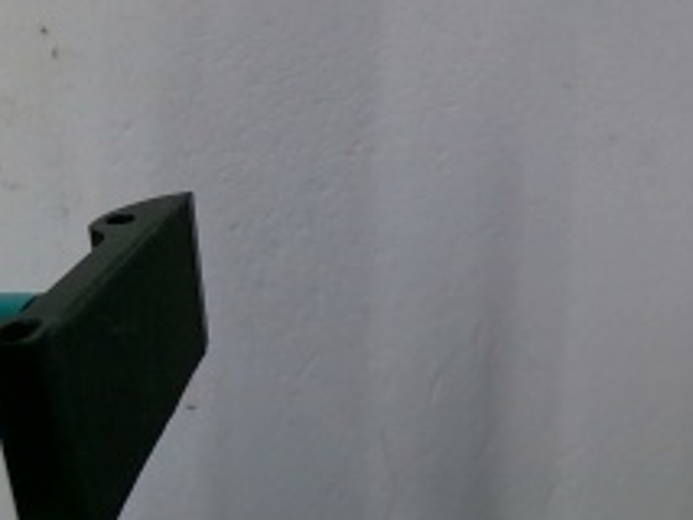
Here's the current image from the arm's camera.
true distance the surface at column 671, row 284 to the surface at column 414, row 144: 8.8 centimeters.
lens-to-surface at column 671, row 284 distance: 20.4 centimeters.
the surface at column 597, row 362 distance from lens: 20.9 centimeters.
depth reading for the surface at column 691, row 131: 19.9 centimeters.
